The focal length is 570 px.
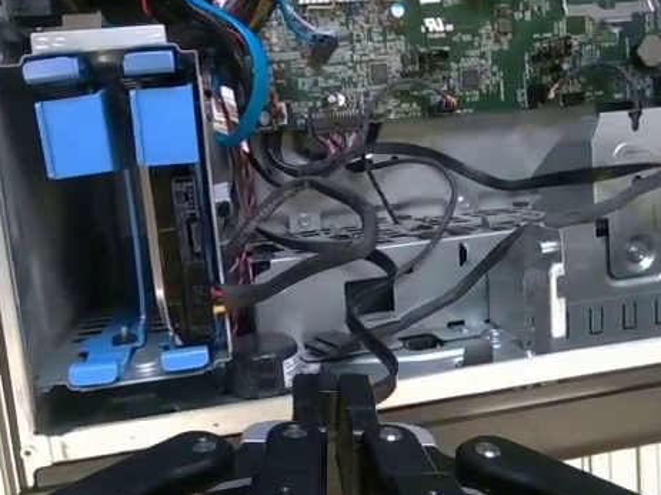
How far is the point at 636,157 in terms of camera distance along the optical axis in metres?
0.289

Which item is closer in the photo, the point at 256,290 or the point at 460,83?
the point at 256,290

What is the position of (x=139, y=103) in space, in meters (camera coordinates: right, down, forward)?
(-0.064, -0.049, 0.183)

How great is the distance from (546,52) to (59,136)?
29.3cm

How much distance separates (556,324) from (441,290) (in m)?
0.065

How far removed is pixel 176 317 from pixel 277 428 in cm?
9.6

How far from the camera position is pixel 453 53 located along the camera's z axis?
0.346 meters

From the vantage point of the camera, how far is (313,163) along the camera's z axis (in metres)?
0.328

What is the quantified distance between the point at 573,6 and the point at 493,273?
0.171 m

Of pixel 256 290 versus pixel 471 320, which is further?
pixel 471 320

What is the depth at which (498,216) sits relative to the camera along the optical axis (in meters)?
0.339

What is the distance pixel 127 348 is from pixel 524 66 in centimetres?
28.9

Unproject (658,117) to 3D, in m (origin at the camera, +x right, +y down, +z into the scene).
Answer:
(0.164, -0.065, 0.291)

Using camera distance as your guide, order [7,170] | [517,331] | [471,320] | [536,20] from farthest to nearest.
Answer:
1. [536,20]
2. [471,320]
3. [517,331]
4. [7,170]

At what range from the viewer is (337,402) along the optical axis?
14.8 centimetres

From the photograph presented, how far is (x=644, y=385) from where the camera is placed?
228 mm

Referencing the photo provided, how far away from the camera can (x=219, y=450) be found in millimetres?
107

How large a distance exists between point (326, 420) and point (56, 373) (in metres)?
0.110

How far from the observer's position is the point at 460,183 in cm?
36.9

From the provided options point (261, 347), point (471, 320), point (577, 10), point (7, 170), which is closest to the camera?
point (7, 170)

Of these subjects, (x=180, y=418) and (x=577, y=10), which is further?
(x=577, y=10)

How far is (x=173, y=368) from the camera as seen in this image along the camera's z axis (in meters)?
0.195

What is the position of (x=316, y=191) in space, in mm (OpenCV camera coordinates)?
(-9, -34, 348)
